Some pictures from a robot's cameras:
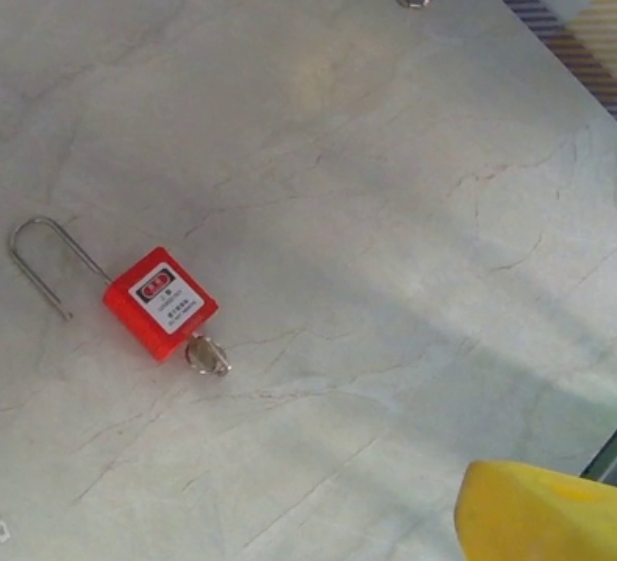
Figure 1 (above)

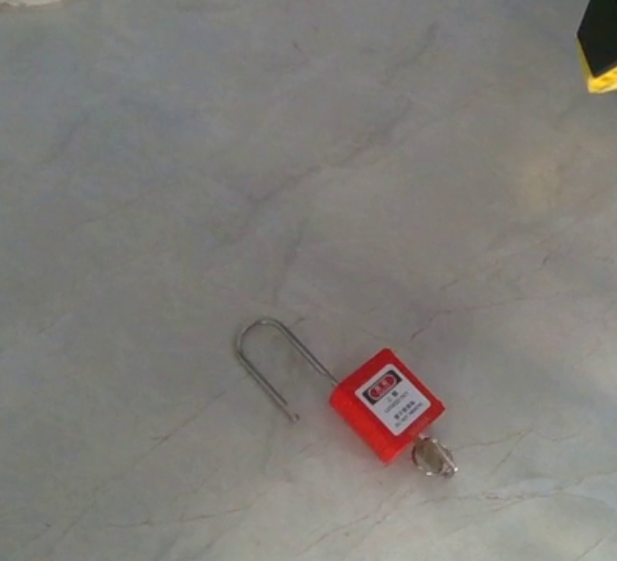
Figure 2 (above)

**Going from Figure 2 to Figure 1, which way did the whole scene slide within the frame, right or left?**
left

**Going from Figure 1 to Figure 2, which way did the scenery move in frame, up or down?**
down

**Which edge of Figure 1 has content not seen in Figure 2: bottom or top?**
bottom

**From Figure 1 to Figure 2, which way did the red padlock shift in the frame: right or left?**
right

